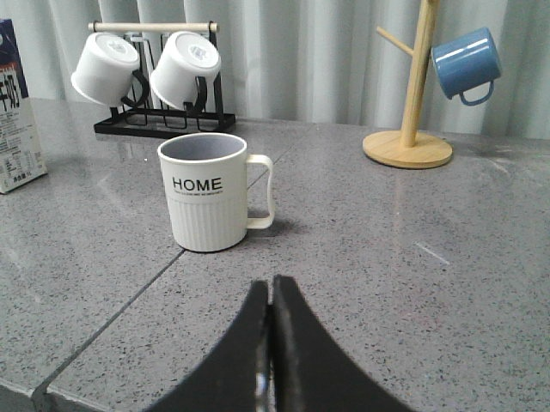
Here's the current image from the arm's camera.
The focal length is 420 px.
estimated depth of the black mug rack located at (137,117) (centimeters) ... 84
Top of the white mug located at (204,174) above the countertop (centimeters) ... 10
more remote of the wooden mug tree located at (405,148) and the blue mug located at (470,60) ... wooden mug tree
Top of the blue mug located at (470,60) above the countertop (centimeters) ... 17
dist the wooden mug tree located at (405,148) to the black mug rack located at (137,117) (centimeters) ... 52
